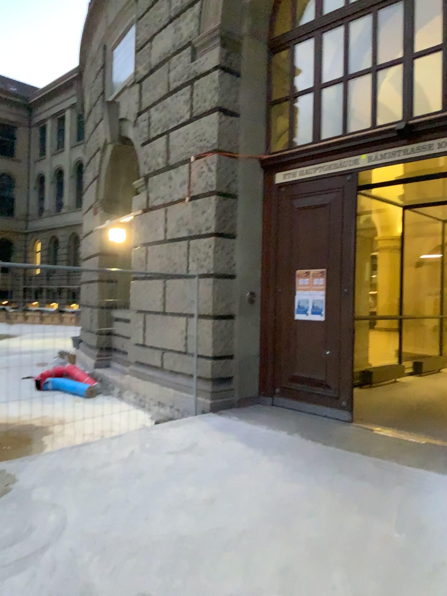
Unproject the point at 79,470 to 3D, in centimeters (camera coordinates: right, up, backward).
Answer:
(-115, -144, -398)

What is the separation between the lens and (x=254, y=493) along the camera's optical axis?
3604 millimetres

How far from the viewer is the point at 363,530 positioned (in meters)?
3.09

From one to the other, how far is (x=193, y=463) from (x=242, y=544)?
4.29 ft

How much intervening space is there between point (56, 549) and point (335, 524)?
67.1 inches

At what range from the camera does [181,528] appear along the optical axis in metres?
3.10

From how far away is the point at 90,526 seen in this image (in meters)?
3.13

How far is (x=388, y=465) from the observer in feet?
13.6

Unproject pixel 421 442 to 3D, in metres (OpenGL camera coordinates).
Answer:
(1.92, -1.45, -4.77)

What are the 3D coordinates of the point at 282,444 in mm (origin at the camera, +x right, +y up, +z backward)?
(544, -1409, -4551)

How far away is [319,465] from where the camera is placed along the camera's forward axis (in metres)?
4.12

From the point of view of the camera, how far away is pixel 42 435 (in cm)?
452

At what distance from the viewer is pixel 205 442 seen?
455cm

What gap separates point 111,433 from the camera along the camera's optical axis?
4875mm
